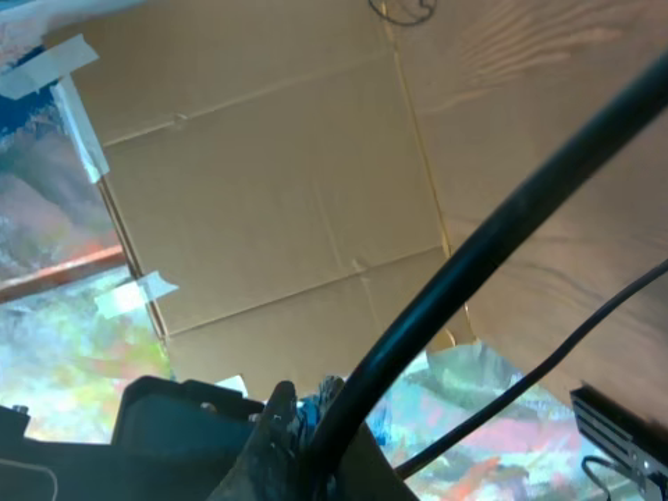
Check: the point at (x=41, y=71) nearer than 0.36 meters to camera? Nope.
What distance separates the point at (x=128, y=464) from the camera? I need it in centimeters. 14.8 centimeters.
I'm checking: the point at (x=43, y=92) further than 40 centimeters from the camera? Yep.
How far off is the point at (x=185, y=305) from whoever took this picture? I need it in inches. 34.3 inches.
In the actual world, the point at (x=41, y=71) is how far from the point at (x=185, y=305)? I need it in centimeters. 50.1 centimeters.
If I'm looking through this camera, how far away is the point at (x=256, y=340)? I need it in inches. 35.5 inches.
